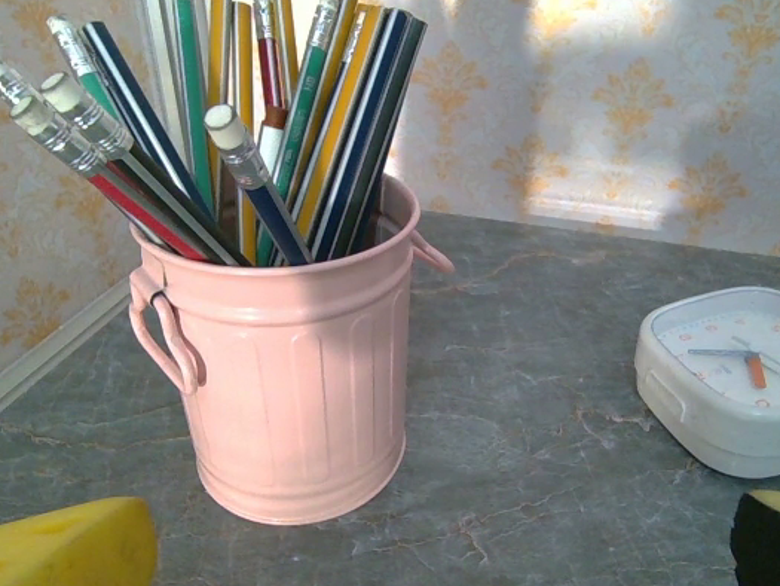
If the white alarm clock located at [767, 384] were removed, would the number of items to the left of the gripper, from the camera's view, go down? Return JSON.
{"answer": "no"}
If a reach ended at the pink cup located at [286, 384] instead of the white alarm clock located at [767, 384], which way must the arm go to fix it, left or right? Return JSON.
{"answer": "right"}
